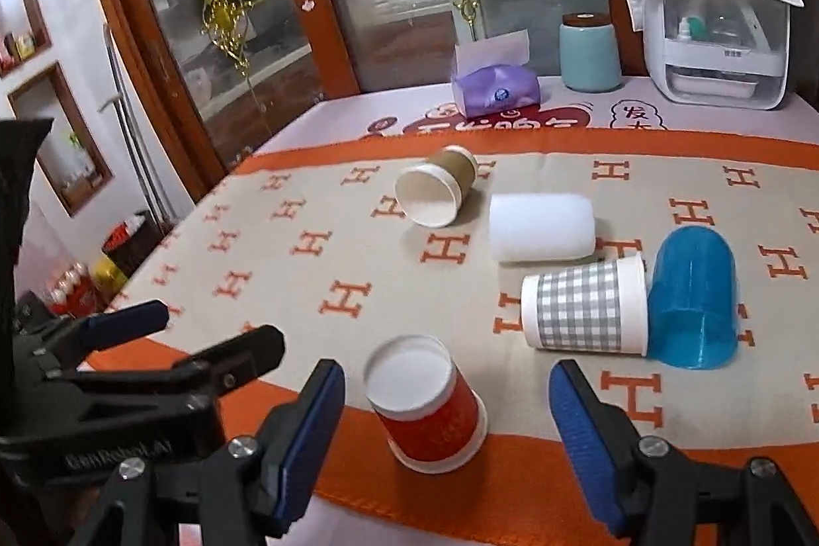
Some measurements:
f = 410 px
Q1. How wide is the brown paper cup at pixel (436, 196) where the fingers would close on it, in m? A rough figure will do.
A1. 0.07

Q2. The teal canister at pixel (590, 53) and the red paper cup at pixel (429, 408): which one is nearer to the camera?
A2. red paper cup

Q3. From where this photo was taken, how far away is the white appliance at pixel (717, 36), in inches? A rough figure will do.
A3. 18

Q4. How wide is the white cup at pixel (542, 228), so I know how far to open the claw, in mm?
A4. 62

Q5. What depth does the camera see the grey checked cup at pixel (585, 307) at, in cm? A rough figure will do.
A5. 25

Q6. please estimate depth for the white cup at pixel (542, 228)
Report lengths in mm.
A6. 337

